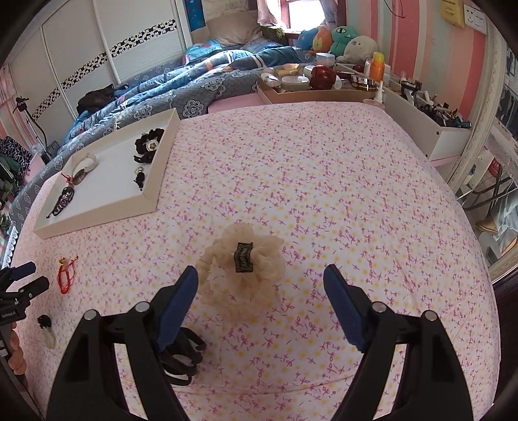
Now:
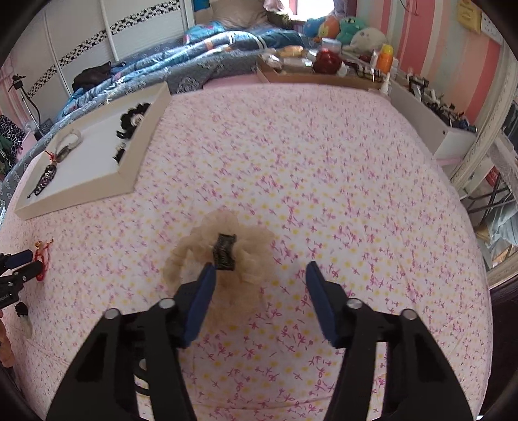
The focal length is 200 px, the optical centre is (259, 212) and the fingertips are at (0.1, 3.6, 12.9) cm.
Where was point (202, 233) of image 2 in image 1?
[223, 243]
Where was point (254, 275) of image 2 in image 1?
[269, 274]
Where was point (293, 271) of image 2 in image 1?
[302, 271]
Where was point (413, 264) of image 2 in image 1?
[409, 258]
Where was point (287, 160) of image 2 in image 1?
[291, 177]
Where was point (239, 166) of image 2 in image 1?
[250, 185]
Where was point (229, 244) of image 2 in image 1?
[247, 250]
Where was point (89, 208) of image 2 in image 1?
[114, 227]
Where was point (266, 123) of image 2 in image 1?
[271, 143]
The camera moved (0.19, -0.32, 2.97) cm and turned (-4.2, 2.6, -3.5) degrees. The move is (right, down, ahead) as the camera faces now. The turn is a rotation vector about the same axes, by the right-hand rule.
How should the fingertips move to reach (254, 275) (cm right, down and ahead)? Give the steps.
Same point in image 1: (269, 274)
Lens distortion: small
Corrected for the turn = (269, 274) rotated by (4.2, -2.6, 3.5) degrees = (257, 258)
Shift in y = 258 - 275 = -17 px
Pixels from centre = 258 - 212 = 46 px
Depth = (focal length * move down - pixels from centre * move ahead) / shift = (200 * (-0.32) - 46 * 2.97) / (-17) = (-64 - 136.62) / (-17) = -200.62 / (-17) = 11.8 cm
Right of the camera = (x - centre x) * depth / focal length = (254 - 259) * 11.8 / 200 = -0.3 cm
Down from the camera = (y - centre y) * depth / focal length = (275 - 212) * 11.8 / 200 = 3.7 cm
Offset = (right, down, depth) - fingertips = (-0.3, 3.7, 11.8) - (0.1, 3.6, 12.9) = (-0.4, 0.1, -1.1) cm
Between the fingers? yes
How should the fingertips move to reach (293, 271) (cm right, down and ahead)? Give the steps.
Same point in image 1: (302, 271)
Lens distortion: small
Corrected for the turn = (302, 271) rotated by (4.2, -2.6, 3.5) degrees = (289, 257)
Shift in y = 257 - 271 = -14 px
Pixels from centre = 257 - 212 = 45 px
Depth = (focal length * move down - pixels from centre * move ahead) / shift = (200 * (-0.32) - 45 * 2.97) / (-14) = (-64 - 133.65) / (-14) = -197.65 / (-14) = 14.1 cm
Right of the camera ~ 2.5 cm
Down from the camera ~ 4.3 cm
Offset = (right, down, depth) - fingertips = (2.5, 4.3, 14.1) - (0.1, 3.6, 12.9) = (2.4, 0.7, 1.2) cm
Between the fingers? maybe
